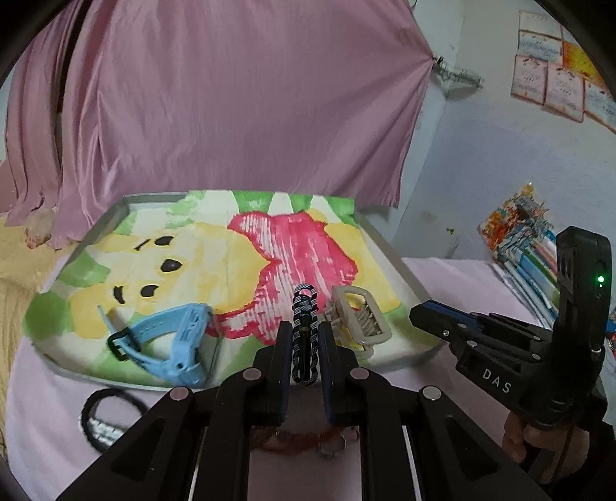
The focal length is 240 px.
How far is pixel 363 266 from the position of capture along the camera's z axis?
28.7 cm

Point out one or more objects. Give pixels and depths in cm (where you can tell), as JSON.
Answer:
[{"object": "black hair tie", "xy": [108, 420]}, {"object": "red string bracelet", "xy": [296, 439]}, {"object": "tray", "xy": [388, 250], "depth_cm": 28.2}, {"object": "black-and-white striped hair clip", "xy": [303, 331], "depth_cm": 11.8}, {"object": "blue watch", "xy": [172, 342]}]

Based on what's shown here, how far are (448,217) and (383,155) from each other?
0.478 metres

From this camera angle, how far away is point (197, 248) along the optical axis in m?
0.244

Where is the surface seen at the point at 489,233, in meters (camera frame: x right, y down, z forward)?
(0.824, -0.156, 0.815)

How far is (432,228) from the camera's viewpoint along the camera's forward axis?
1183 millimetres

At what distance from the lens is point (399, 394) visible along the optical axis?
6.7cm

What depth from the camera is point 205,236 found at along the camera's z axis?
263 mm

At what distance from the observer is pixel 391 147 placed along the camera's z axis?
96.7 cm

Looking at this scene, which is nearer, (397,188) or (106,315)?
(106,315)

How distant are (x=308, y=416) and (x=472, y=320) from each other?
0.142 m

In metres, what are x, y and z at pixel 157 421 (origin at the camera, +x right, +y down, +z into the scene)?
(-0.042, 0.044, 0.048)

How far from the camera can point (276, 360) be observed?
83 mm

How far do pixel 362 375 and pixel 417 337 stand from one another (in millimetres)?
164

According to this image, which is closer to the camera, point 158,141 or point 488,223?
point 158,141

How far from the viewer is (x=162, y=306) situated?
17.5cm
